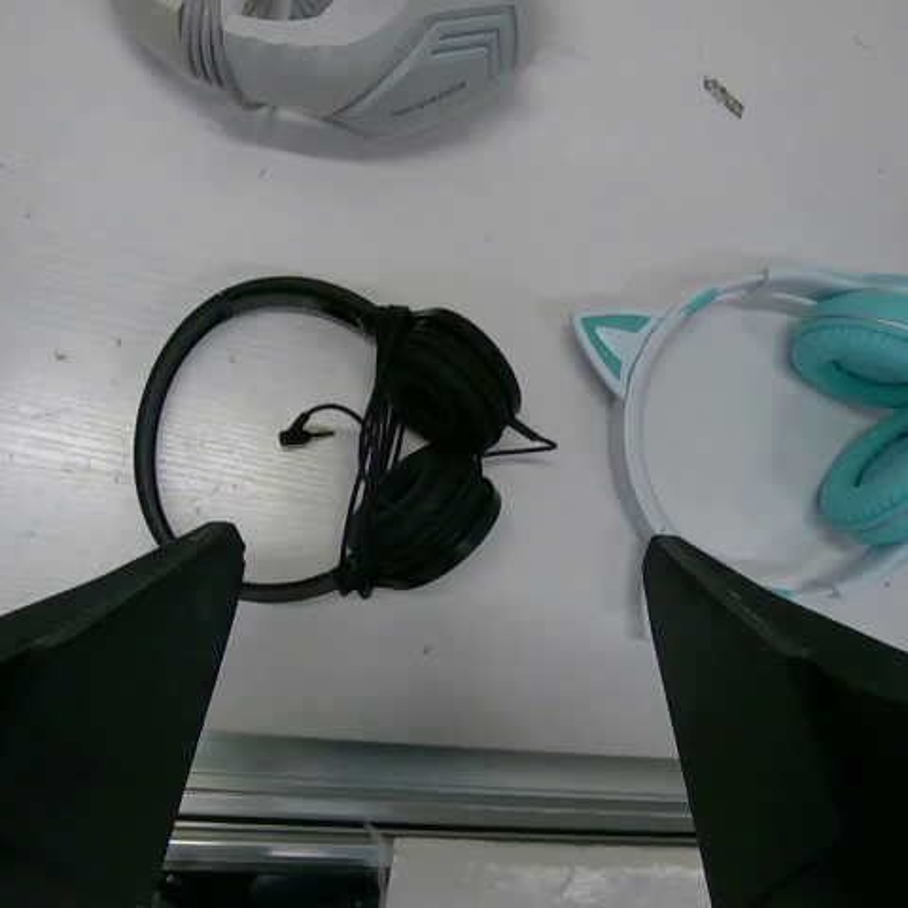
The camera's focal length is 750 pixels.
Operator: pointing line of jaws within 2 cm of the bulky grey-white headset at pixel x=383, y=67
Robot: No
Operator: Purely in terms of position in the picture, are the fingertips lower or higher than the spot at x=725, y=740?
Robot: The fingertips are higher in the picture.
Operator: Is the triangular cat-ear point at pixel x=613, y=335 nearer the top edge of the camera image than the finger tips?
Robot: Yes.
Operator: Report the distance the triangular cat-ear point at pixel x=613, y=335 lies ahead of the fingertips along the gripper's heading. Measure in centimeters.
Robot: Approx. 21.1 cm.
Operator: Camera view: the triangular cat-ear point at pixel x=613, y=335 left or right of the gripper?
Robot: Looks like right.
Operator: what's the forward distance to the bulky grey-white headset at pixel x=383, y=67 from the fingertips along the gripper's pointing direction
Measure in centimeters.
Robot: Around 25.2 cm to go.
